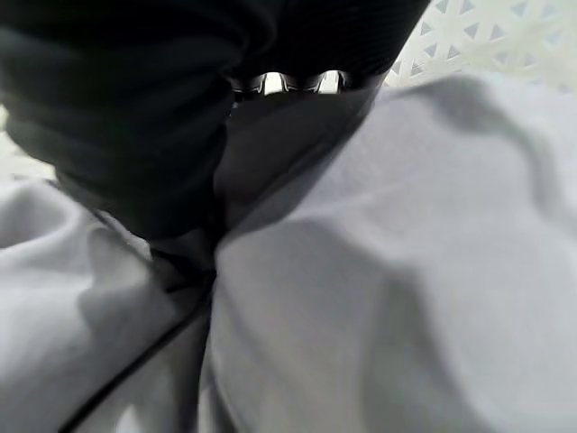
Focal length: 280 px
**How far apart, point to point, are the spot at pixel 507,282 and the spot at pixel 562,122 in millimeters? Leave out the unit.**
49

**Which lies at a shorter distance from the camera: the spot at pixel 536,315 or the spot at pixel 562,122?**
spot at pixel 536,315

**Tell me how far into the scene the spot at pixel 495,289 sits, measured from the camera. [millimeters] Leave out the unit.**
48

